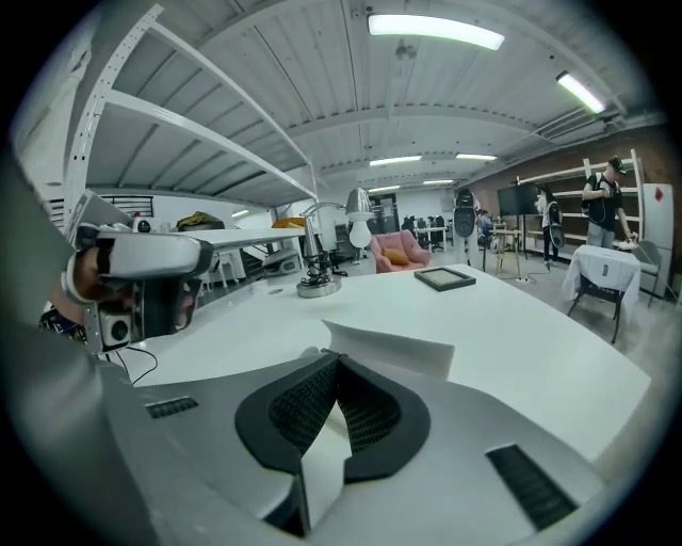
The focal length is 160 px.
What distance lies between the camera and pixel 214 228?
0.781m

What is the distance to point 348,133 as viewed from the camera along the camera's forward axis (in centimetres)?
249.5

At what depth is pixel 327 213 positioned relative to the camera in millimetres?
4590

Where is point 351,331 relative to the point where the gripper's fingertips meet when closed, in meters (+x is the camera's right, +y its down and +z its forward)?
(0.018, 0.019, 0.084)

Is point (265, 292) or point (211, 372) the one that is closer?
point (211, 372)

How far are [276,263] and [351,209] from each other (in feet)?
4.571

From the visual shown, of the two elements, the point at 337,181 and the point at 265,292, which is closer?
the point at 265,292

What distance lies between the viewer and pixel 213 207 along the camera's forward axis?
2767 mm

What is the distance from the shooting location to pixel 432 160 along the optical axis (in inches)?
138.38

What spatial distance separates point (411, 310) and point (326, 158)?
418.2 centimetres

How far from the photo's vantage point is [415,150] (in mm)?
3332

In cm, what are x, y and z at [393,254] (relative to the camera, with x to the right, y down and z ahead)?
(64.9, -23.0, 195.1)

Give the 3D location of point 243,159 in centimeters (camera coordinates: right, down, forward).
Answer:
(-51.2, -58.9, 65.6)

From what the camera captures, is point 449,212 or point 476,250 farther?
point 449,212

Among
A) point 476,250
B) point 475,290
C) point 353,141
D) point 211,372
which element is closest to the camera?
point 211,372

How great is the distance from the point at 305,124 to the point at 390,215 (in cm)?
326.9

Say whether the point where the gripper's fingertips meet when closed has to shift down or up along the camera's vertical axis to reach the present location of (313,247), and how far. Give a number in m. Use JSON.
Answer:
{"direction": "up", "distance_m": 0.129}

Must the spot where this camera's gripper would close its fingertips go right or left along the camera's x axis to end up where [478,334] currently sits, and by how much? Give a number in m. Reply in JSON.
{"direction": "right", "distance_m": 0.210}

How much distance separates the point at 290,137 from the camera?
2073 mm

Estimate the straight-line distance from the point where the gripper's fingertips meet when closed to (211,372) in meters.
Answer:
0.240

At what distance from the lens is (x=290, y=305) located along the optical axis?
1.402 feet

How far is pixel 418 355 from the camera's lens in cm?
13.8

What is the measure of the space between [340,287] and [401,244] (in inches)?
74.20

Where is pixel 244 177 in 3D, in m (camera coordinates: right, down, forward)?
(-0.661, -0.646, 0.899)

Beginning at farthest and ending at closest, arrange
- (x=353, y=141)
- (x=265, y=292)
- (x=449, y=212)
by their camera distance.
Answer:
(x=449, y=212), (x=353, y=141), (x=265, y=292)

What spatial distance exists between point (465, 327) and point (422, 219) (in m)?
4.955

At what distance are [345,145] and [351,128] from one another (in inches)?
23.70
